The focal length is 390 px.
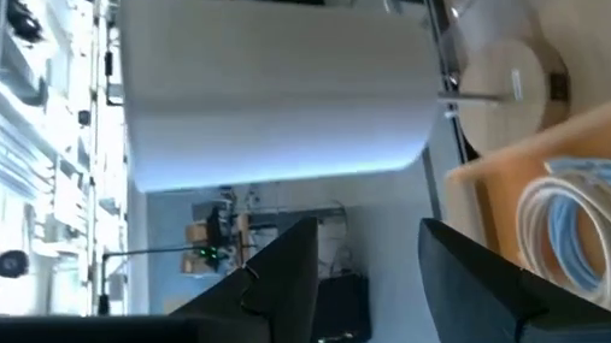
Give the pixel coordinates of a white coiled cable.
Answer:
[604,228]

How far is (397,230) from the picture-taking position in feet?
8.022

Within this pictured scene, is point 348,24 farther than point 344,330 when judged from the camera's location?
No

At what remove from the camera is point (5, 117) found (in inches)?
142.41

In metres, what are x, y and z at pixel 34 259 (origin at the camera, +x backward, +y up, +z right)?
(-3.764, -0.804, -2.465)

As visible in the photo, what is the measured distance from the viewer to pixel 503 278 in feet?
0.217

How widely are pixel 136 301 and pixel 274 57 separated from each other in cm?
416.2

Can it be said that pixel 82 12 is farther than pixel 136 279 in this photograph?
Yes

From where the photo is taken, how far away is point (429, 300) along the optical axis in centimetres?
9.9

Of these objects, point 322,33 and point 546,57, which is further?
point 546,57

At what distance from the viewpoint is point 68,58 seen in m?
4.385

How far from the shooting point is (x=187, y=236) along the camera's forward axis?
4.075 meters

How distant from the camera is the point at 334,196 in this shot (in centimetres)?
349.9

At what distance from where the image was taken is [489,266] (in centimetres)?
7.1

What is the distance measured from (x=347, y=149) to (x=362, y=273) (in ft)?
9.185

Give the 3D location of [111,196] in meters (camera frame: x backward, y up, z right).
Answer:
(-4.286, -0.267, -2.031)

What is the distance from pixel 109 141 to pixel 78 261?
128.3cm

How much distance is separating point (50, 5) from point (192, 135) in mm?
5100
